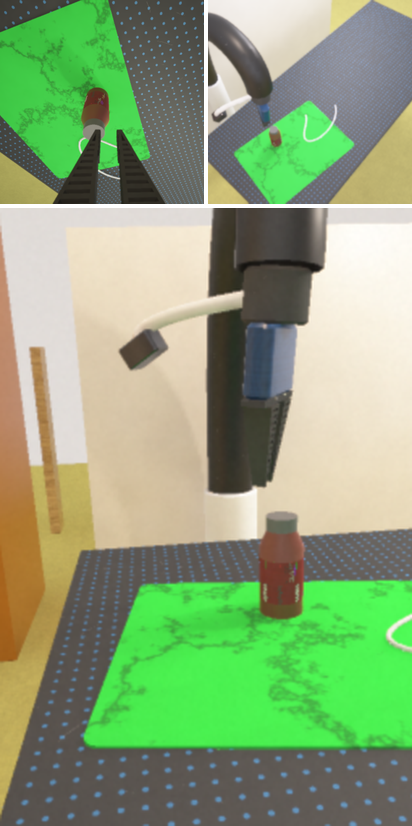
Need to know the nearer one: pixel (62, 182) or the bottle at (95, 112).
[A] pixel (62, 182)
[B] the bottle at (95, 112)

B

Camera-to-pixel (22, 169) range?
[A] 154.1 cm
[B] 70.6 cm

A

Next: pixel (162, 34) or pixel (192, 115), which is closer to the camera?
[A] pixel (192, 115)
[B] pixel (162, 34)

B

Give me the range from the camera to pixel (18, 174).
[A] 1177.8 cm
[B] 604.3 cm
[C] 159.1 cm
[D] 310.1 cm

C

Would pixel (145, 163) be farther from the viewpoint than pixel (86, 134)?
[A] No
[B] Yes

B

